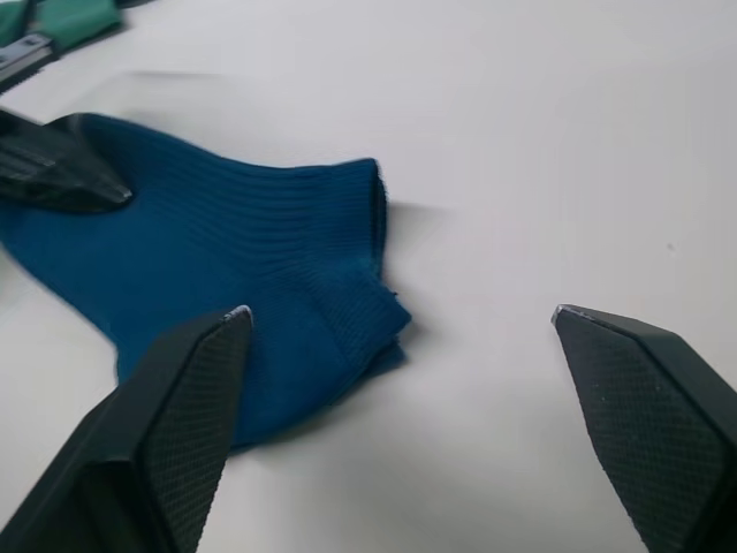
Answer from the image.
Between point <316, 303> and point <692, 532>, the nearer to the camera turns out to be point <692, 532>.
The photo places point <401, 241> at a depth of 6 in.
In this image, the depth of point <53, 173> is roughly 7 in.
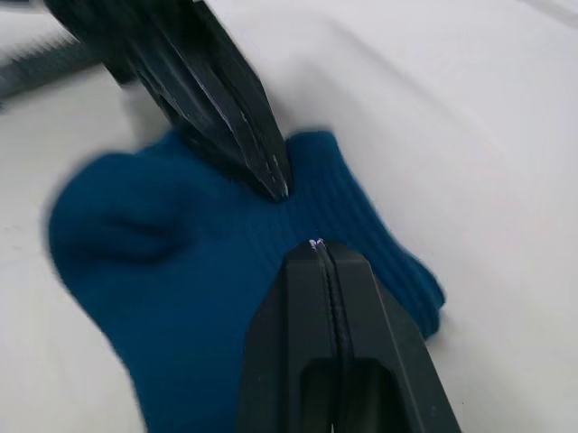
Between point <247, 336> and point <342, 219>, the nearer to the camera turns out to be point <247, 336>.
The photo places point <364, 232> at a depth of 4 in.
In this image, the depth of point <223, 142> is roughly 4 in.
